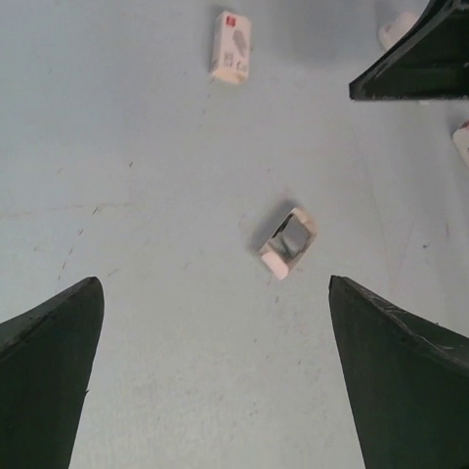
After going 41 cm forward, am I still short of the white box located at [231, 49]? no
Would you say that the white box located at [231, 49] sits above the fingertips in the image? yes
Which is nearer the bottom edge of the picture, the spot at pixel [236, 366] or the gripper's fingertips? the spot at pixel [236, 366]
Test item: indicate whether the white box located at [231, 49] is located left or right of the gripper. right
